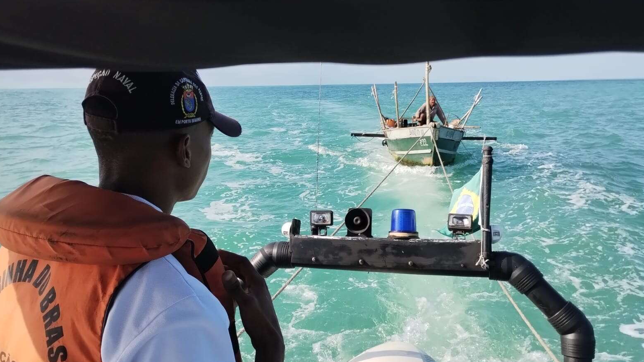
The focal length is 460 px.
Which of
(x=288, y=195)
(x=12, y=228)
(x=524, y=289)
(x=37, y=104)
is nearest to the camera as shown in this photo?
(x=12, y=228)

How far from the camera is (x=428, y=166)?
1396 centimetres

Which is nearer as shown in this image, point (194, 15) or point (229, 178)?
point (194, 15)

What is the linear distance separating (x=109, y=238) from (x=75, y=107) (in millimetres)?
28986

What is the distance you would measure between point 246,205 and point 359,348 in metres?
6.72

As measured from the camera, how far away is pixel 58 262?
841mm

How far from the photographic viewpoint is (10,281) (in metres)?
0.94

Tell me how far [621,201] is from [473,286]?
22.0 feet

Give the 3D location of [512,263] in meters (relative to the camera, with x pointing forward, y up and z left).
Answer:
(2.43, -0.43, -1.00)

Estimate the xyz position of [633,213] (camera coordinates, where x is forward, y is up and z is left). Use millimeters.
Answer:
(10251, -723, -6874)

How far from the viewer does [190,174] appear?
1.05m

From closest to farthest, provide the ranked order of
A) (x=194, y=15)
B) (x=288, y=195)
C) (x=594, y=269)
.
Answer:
(x=194, y=15), (x=594, y=269), (x=288, y=195)

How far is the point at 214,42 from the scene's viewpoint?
619mm

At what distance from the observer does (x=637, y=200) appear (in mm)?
11207

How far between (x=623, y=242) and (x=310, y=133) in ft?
49.5

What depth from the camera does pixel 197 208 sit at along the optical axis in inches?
456

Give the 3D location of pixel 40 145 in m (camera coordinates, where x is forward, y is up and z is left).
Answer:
(16.23, 1.26, 9.87)

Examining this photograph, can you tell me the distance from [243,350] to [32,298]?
5141mm

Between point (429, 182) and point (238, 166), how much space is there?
655 cm

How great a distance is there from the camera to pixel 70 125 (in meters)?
20.1

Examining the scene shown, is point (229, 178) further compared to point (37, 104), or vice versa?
point (37, 104)

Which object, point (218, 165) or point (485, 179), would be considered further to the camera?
point (218, 165)

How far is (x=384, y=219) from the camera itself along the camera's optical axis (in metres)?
9.91
